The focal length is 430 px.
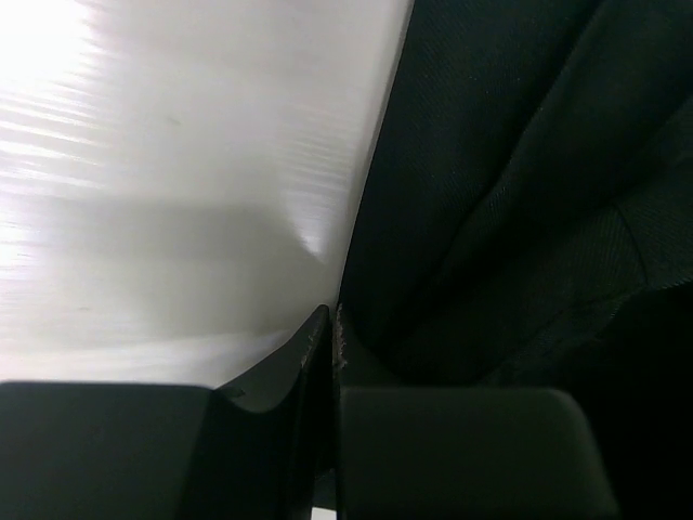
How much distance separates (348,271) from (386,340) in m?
0.033

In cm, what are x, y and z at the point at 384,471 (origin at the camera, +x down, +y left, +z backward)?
(1.5, -0.3, -3.0)

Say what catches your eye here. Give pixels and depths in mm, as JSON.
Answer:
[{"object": "clothing", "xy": [509, 184], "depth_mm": 133}, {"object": "tabletop", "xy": [184, 163], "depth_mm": 109}]

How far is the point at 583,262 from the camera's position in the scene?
136mm

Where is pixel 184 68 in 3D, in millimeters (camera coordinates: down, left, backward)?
(-46, 38, -100)

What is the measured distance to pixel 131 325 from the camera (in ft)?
0.416

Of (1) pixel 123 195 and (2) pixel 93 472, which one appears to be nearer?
(2) pixel 93 472

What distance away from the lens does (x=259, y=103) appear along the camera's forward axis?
0.108 metres

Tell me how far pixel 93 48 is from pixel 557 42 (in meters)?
0.117

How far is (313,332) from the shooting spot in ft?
0.378

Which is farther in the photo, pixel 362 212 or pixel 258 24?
pixel 362 212

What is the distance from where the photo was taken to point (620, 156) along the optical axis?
13.5cm

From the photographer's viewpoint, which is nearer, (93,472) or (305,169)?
(93,472)

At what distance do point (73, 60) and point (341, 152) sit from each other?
0.220 ft

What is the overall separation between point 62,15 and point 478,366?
0.148 meters

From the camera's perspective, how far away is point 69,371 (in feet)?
0.414

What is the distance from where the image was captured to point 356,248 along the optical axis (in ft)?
0.460

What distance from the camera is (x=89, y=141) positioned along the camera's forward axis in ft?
0.329
